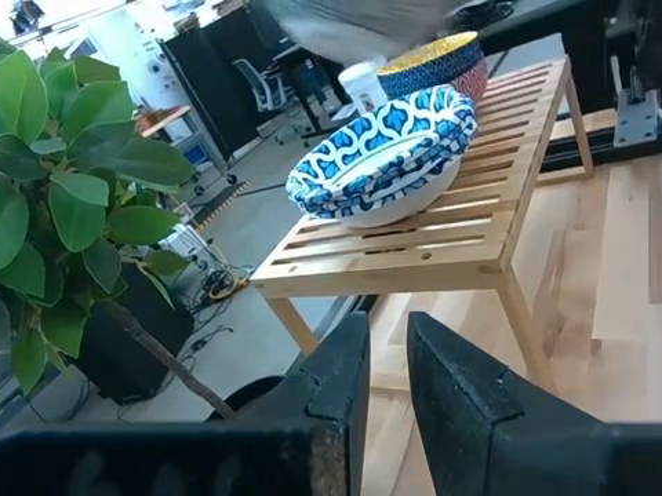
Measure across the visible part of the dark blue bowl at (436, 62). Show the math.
Real size ≈ 11.1 cm
Edge pixels: (380, 82), (480, 48)
Size in pixels = √((480 - 380)² + (82 - 48)²) = 106 px
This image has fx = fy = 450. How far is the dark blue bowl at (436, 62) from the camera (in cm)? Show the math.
Distance = focal length · real size / size in pixels = 450 · 11.1 / 106 = 47.1 cm
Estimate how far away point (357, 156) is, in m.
0.48
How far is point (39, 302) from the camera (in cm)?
19.9
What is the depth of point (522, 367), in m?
0.42
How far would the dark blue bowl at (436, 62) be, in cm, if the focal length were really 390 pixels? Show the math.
Distance = focal length · real size / size in pixels = 390 · 11.1 / 106 = 40.8 cm
